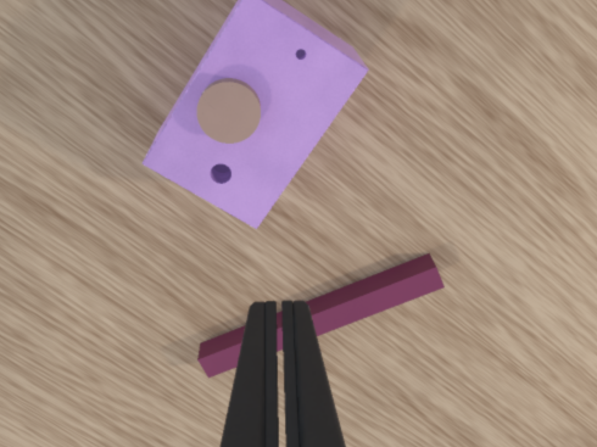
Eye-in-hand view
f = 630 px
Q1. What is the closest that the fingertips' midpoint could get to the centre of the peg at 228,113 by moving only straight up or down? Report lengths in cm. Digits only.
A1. 2

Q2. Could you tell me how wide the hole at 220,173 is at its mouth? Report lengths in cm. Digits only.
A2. 1

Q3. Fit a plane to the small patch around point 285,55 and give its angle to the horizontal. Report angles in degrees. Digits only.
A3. 0

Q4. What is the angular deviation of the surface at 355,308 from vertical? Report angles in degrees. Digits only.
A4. 90

